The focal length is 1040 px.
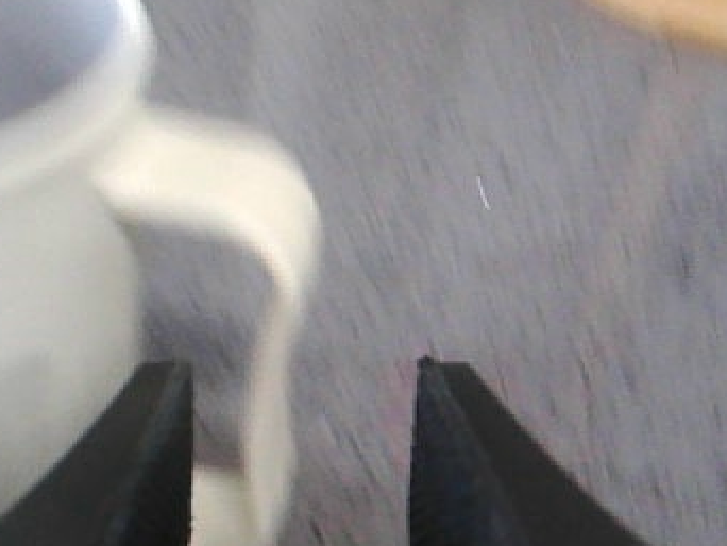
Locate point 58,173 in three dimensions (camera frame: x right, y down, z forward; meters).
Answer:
(-0.038, -0.012, 0.128)

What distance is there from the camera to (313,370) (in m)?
0.23

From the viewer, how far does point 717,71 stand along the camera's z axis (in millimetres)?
350

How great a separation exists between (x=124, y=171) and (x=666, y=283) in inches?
6.48

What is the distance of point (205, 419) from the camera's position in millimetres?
214

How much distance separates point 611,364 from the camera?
0.785ft

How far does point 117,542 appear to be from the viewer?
7.8 cm

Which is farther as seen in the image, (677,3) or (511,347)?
(677,3)

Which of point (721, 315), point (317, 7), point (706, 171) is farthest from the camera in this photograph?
point (317, 7)

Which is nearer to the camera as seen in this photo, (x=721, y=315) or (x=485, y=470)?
(x=485, y=470)

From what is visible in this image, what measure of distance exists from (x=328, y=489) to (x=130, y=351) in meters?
0.06

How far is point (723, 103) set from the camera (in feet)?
1.10

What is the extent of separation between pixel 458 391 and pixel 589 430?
0.12m

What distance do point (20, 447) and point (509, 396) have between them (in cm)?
11.6

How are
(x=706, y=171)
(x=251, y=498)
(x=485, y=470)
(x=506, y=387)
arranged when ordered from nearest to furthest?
(x=485, y=470) → (x=251, y=498) → (x=506, y=387) → (x=706, y=171)

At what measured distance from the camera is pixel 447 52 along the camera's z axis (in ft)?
1.12

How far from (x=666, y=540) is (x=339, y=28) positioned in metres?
0.20

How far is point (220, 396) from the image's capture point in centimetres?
21.9

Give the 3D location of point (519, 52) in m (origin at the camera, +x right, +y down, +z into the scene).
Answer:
(0.052, -0.074, 0.346)

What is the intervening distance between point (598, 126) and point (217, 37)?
124 mm

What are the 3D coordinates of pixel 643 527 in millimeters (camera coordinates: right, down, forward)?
(53, 48, 207)

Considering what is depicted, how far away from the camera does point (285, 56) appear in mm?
328

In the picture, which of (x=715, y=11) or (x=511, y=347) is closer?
(x=511, y=347)
